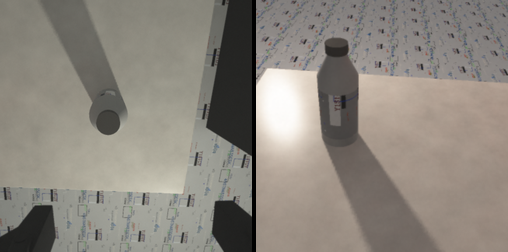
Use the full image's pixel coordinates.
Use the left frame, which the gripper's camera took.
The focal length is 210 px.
What's the additional depth of the point at (15, 100) compared with the bottle near (108, 116)?
5.3 inches
Is the point at (73, 241) located more distant from the camera compared to the point at (125, 93)?
yep
which of the point at (22, 5) and the point at (55, 169) does the camera see from farther away
the point at (55, 169)
Distance from the point at (22, 5) to the bottle near (108, 116)?
10.5 inches
Estimate the distance between the camera and the point at (163, 45).
15.1 inches
What's the distance from my viewpoint to the point at (47, 106)?
15.6 inches
